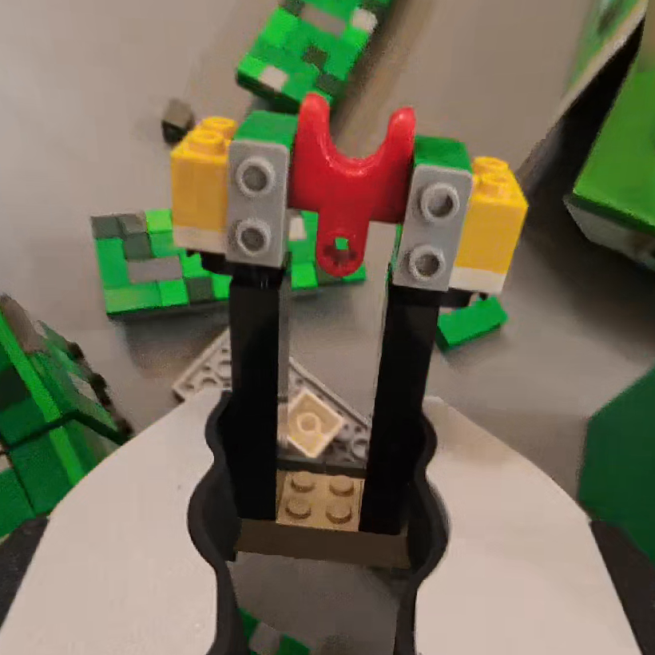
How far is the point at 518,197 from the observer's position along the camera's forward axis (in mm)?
93

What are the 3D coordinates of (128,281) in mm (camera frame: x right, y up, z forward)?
(-60, 11, 197)

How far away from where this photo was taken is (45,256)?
0.214 metres

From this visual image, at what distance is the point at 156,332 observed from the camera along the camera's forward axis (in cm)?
20.8

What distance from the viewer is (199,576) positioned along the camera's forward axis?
3.05 inches

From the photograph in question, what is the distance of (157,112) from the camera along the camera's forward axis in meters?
0.243

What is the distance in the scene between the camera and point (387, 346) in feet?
0.339

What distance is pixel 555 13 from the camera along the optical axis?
294 mm

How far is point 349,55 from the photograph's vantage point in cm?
24.4

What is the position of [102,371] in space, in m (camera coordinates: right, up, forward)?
(-0.070, -0.016, 0.200)

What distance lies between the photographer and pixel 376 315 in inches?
8.79
